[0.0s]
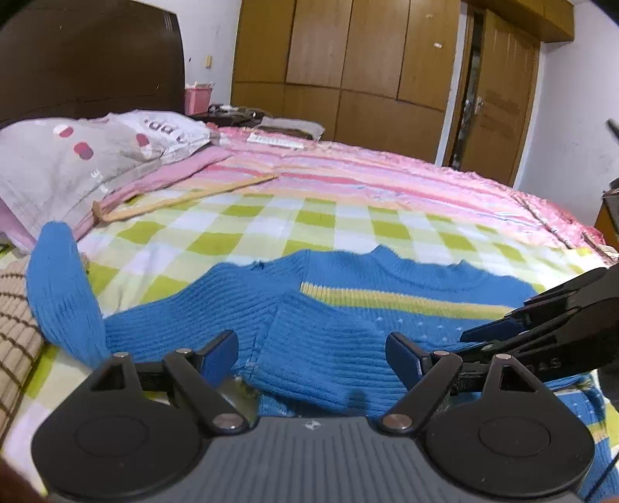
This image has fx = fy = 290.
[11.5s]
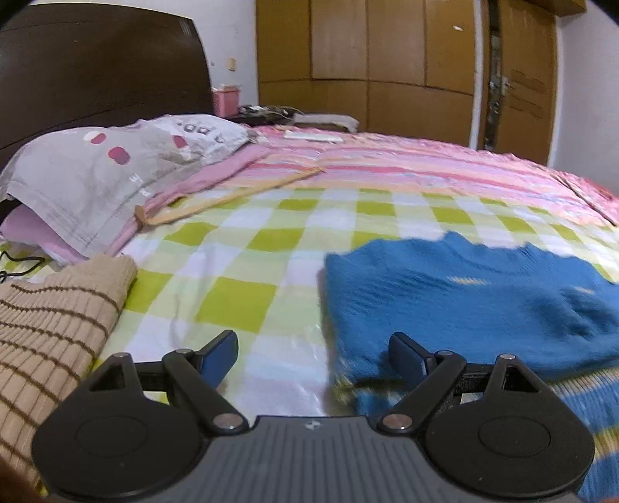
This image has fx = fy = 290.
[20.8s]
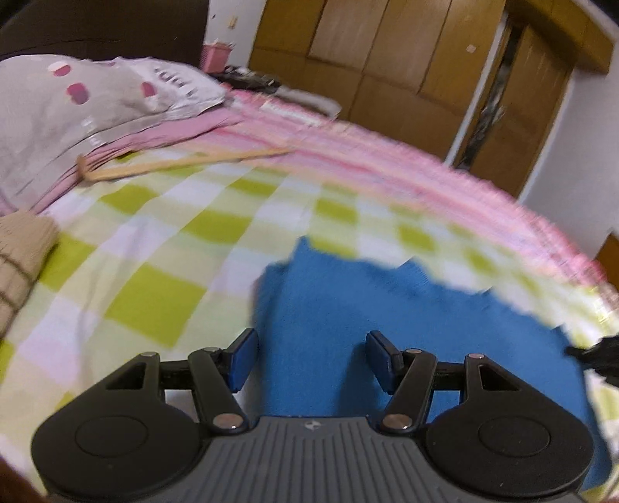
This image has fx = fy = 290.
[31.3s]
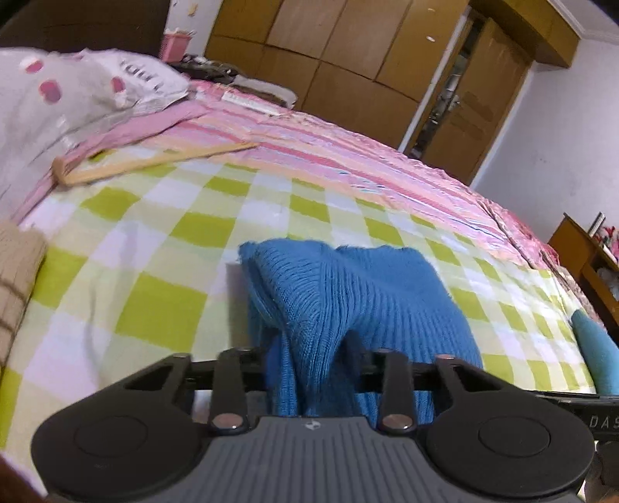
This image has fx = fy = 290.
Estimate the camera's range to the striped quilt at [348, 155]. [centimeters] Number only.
72
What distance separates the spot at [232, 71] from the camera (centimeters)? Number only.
120
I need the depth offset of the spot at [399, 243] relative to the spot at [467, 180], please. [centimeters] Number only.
-237
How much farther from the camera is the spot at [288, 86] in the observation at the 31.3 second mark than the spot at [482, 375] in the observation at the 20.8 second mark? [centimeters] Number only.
171
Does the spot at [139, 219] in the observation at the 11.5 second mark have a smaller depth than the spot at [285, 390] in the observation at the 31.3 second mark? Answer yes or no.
no
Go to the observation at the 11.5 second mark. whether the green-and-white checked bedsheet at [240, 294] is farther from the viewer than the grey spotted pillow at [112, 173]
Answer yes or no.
no
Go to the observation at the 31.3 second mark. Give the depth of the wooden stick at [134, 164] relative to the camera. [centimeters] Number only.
32
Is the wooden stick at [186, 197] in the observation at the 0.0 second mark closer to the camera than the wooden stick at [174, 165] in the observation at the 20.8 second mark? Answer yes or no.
no
